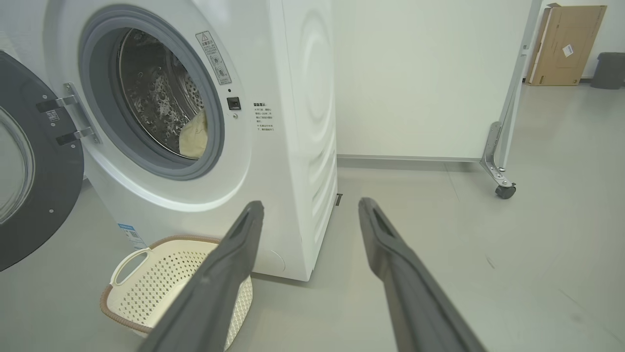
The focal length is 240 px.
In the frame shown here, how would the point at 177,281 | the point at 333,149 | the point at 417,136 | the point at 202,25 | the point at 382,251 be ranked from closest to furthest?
the point at 382,251
the point at 202,25
the point at 177,281
the point at 333,149
the point at 417,136

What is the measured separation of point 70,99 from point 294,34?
496 mm

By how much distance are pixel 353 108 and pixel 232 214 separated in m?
0.682

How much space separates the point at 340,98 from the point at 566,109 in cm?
190.0

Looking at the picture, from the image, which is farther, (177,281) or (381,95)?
(381,95)

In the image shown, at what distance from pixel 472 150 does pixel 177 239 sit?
1.108m

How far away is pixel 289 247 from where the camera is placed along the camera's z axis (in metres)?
0.547

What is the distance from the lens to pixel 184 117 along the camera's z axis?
0.696m

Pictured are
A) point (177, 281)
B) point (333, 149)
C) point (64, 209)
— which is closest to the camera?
point (64, 209)

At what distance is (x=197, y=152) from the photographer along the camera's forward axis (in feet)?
2.014

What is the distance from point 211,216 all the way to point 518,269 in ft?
2.586

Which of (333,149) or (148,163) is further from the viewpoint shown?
(333,149)

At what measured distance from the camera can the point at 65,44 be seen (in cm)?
43.3

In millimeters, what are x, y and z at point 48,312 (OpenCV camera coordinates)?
(-713, 373, 604)

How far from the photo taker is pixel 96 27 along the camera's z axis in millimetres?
401

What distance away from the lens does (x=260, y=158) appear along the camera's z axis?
1.435ft

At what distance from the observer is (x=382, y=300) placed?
1.891 feet

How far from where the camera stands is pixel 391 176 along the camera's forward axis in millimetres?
1065

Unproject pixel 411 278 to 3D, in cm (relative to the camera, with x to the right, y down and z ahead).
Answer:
(3.1, 3.2, 7.4)

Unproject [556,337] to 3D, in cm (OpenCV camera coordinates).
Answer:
(49.9, 33.4, 46.4)

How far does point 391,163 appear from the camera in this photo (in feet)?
3.842

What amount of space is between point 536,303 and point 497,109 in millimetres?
679
